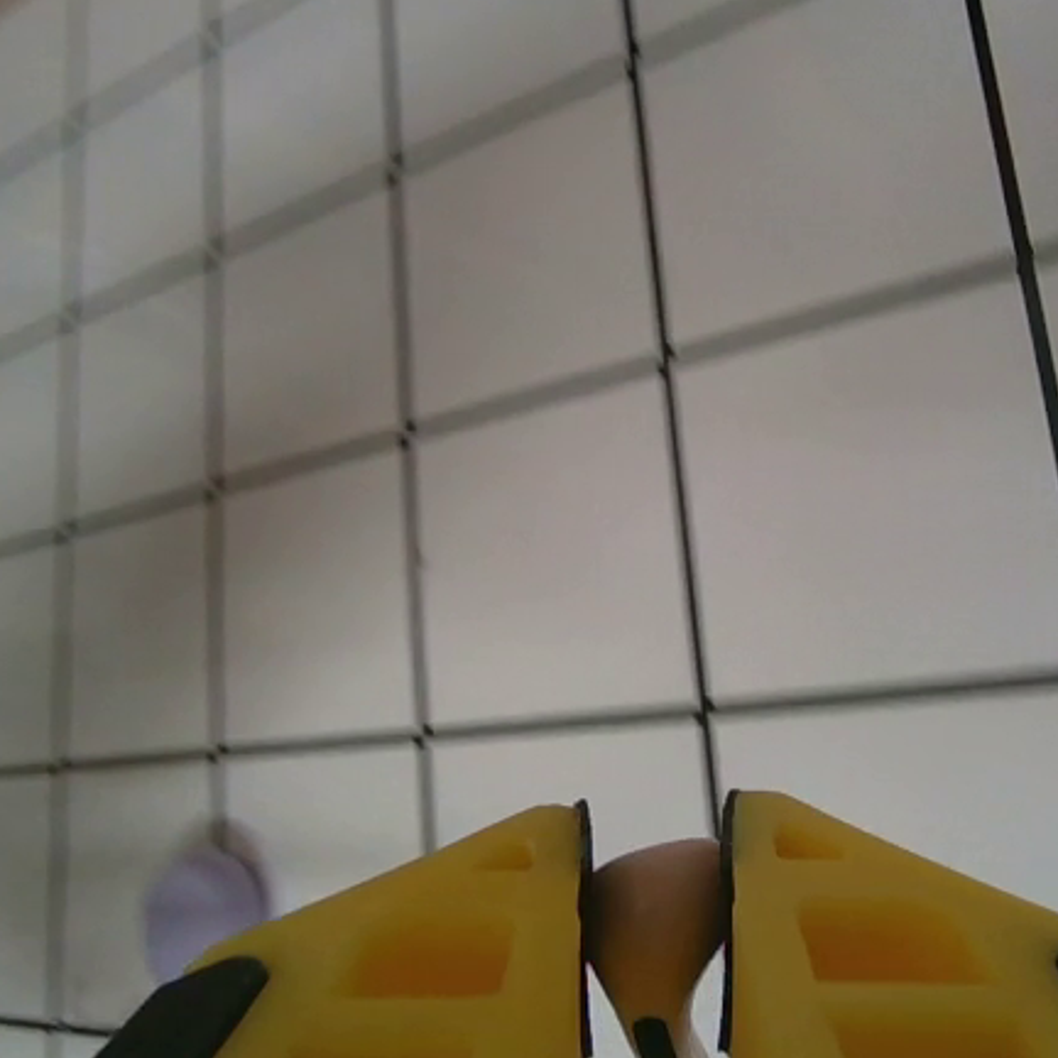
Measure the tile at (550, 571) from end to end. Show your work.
True size ≈ 9.1 cm
Edges: (536, 413), (563, 708)
Size in pixels = √((563 − 536)² + (708 − 413)²) = 296 px
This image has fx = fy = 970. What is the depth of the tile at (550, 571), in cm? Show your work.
Depth = focal length × true size ÷ size in pixels = 970 × 9.1 ÷ 296 = 29.8 cm
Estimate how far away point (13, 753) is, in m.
0.420
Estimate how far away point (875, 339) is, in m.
0.252
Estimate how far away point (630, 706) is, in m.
0.273
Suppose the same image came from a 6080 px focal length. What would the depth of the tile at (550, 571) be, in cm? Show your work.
Depth = focal length × true size ÷ size in pixels = 6080 × 9.1 ÷ 296 = 186.9 cm
